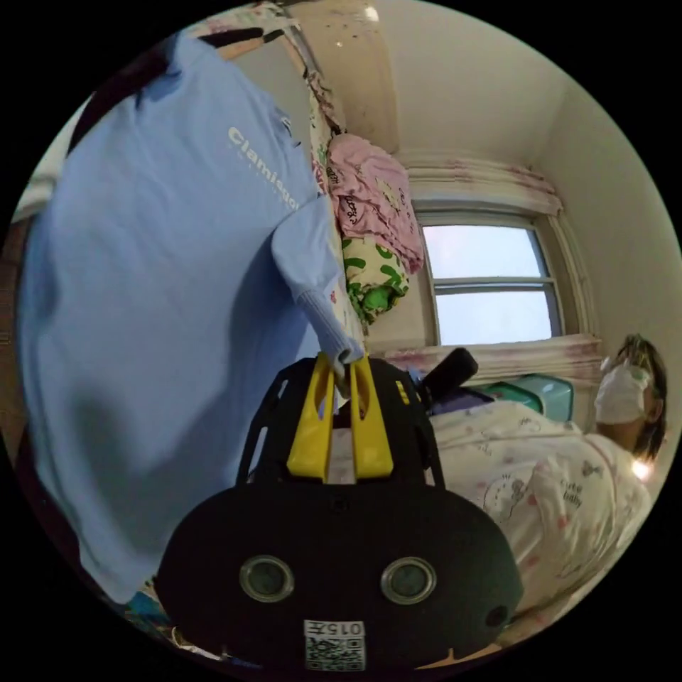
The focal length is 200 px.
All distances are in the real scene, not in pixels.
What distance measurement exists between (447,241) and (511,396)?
61.65 inches

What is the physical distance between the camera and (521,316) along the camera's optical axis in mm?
1509

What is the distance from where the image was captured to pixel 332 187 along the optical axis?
740 millimetres

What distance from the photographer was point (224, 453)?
6.68 inches

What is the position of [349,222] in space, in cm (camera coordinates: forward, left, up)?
(84.8, -3.3, 60.2)

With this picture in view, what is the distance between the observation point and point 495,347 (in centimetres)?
127.8

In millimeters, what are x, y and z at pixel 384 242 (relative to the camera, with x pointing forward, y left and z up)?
(995, -233, 575)

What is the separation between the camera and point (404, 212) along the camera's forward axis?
106.1 centimetres

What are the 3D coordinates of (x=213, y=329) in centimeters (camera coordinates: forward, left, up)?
(17.8, 13.2, 1.8)

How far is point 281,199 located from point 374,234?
0.743m

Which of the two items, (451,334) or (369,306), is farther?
(451,334)

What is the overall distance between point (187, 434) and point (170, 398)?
0.118 ft

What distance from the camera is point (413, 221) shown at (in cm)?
114.6

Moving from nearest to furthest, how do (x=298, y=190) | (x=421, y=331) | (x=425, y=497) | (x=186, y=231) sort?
1. (x=425, y=497)
2. (x=186, y=231)
3. (x=298, y=190)
4. (x=421, y=331)

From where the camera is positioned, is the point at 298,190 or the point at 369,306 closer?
the point at 298,190

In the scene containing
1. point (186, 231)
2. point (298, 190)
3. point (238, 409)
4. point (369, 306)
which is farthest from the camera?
point (369, 306)

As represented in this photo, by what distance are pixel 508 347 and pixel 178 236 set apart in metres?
1.852

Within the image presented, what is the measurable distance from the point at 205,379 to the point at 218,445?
69 mm

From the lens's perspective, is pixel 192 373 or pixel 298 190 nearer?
pixel 192 373

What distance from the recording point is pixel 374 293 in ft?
3.750

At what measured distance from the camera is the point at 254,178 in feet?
0.762

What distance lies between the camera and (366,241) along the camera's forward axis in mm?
925

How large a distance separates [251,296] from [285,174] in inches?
12.74
